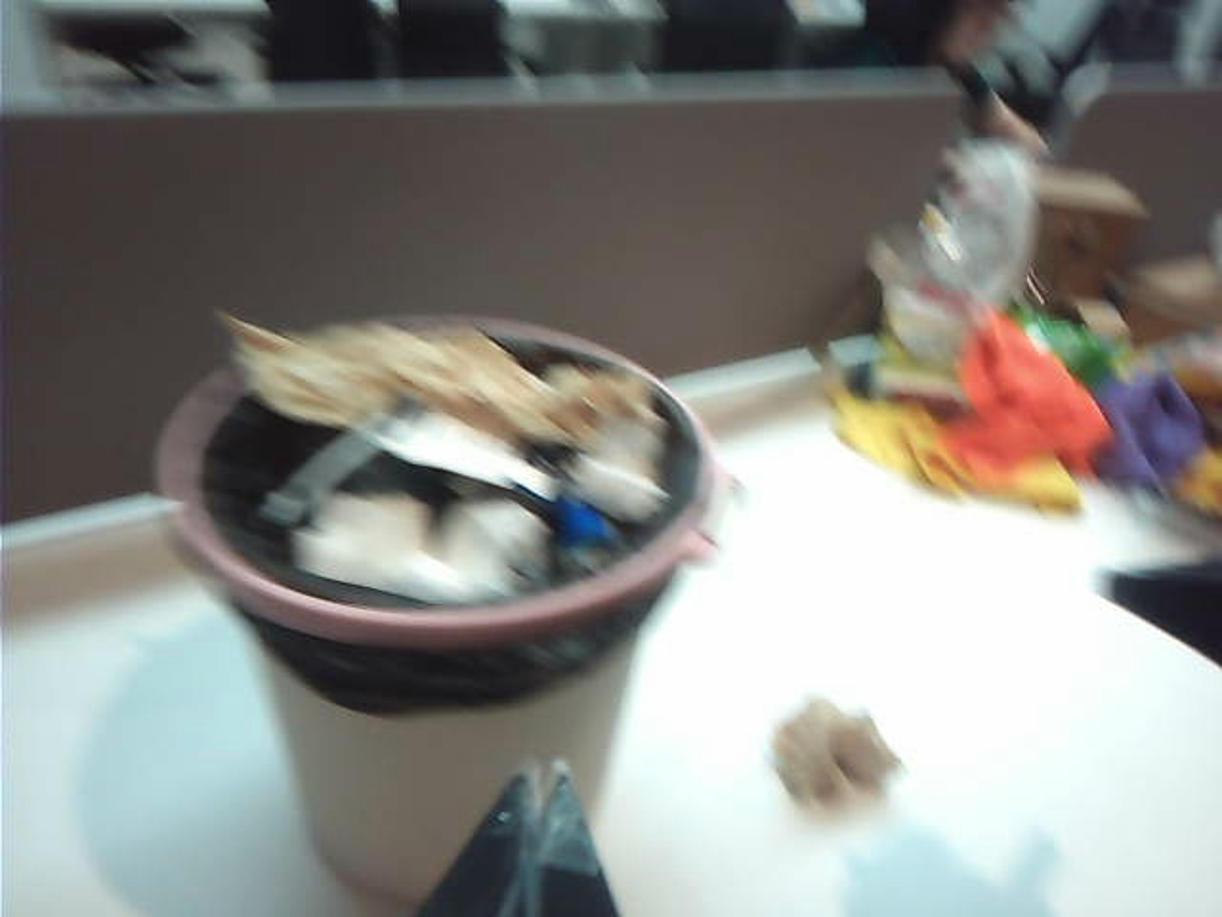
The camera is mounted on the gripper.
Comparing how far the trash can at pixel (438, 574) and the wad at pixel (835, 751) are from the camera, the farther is the wad.
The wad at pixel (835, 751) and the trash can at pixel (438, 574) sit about 32.4 centimeters from each other.
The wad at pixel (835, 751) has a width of 7.6 centimeters.
